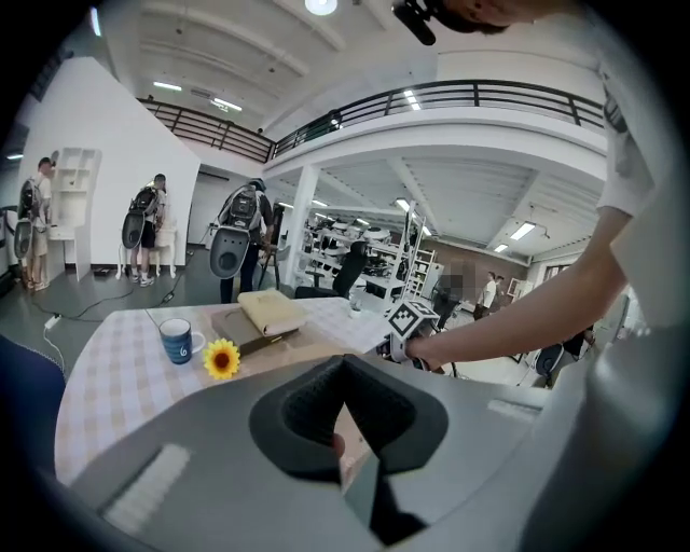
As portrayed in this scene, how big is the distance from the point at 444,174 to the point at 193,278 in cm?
469.5

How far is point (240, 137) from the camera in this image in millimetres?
3163

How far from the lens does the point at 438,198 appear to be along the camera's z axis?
326.0cm

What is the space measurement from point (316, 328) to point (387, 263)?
1.87 meters

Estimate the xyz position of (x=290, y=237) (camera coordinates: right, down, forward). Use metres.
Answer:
(-1.029, -0.710, 2.945)

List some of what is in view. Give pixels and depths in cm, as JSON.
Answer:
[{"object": "box", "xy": [271, 314], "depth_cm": 46.7}]

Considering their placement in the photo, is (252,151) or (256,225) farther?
(252,151)

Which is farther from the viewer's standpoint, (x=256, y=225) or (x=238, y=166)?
(x=238, y=166)

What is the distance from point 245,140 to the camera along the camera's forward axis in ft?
10.79

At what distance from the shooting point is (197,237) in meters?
3.83

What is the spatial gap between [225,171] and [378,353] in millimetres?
5810

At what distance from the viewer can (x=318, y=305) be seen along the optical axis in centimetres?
86.1

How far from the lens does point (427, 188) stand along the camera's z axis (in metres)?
2.97

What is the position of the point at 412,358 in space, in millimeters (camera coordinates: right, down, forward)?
(132, 164, 287)

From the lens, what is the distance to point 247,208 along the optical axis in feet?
4.39

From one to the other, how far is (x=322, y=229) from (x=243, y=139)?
12.793 ft

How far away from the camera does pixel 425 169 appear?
91.81 inches

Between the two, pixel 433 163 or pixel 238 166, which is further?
pixel 238 166
